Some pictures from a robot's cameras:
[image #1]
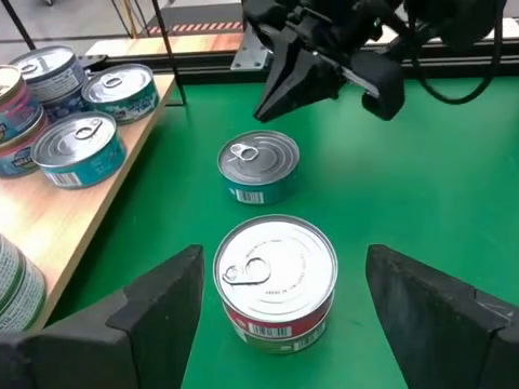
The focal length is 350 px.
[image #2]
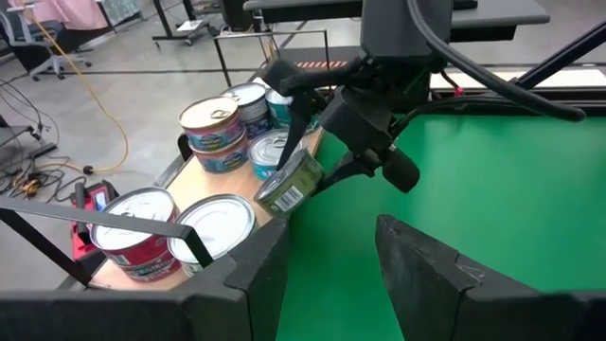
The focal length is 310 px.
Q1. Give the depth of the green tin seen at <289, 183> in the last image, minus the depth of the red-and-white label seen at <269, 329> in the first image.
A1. 9.6cm

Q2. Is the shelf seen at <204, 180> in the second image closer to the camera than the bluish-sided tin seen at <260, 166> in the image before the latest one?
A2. No

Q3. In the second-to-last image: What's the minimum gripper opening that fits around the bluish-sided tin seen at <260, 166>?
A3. Roughly 8.1cm

